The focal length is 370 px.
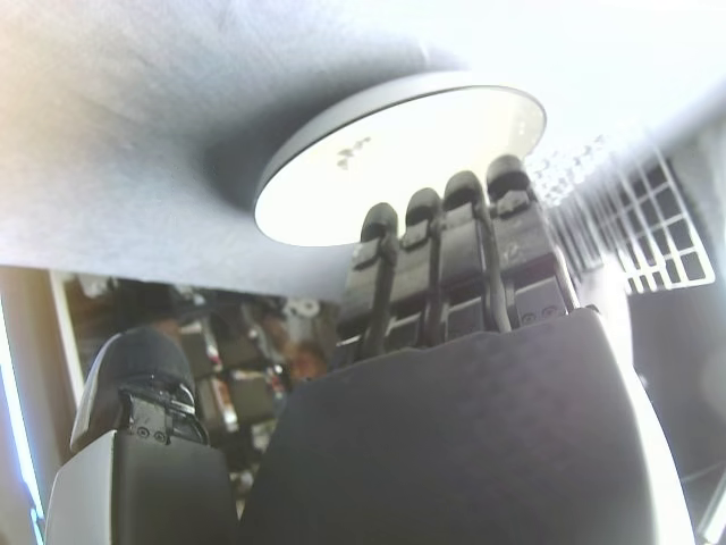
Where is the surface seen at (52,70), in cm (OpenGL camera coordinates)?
(-11.7, 7.6, -12.6)

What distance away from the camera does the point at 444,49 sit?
0.589 feet

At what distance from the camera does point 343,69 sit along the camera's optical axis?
0.565ft

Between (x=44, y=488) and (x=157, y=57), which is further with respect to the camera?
(x=44, y=488)

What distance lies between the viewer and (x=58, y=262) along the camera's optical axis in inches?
10.03

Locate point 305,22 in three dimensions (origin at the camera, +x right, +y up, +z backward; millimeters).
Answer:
(-32, 102, -142)

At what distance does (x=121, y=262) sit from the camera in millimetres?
288

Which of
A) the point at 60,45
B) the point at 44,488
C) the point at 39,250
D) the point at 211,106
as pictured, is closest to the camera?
the point at 60,45

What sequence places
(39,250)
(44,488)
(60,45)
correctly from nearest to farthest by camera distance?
1. (60,45)
2. (39,250)
3. (44,488)

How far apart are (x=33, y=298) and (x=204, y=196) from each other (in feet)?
1.586

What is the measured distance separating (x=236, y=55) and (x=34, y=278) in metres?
0.602

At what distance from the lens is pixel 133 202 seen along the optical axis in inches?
8.61

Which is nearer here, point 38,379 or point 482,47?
point 482,47

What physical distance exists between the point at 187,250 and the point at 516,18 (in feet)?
0.906

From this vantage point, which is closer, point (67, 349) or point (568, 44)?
point (568, 44)

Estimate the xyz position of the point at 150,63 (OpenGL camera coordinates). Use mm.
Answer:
(-88, 84, -137)

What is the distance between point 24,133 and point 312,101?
120 millimetres

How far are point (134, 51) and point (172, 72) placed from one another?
0.050 ft

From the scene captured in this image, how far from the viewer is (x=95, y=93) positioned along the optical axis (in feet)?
0.463

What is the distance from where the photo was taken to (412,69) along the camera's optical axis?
0.187 metres

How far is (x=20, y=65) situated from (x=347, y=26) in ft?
0.377

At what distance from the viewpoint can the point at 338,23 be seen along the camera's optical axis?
0.147m

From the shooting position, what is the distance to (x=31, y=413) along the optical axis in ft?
1.430
